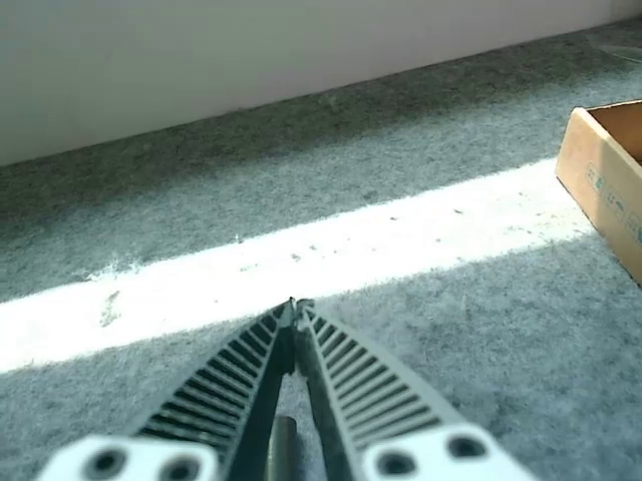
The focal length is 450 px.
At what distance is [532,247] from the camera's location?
27.1 centimetres

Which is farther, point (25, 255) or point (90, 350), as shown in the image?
point (25, 255)

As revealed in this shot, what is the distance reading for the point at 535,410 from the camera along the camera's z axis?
0.665 feet

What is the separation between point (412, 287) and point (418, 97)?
227mm

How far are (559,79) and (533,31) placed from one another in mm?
93

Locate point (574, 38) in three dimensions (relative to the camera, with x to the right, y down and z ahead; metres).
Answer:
(0.262, -0.209, 0.468)

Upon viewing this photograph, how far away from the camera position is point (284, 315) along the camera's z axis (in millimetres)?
128

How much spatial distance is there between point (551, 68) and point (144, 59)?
371 millimetres

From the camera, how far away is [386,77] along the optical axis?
0.45 meters

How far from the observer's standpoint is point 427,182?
327 mm

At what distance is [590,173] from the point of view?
27.3cm

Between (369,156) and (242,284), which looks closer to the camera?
(242,284)

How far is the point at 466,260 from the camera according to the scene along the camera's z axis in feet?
0.89

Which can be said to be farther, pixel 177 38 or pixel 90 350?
pixel 177 38

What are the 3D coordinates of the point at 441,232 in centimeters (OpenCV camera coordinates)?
(7.7, -0.5, 29.0)

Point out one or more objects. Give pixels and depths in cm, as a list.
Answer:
- box (602, 185): 26.3 cm

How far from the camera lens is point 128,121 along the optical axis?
0.42 meters

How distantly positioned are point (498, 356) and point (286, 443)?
110 mm
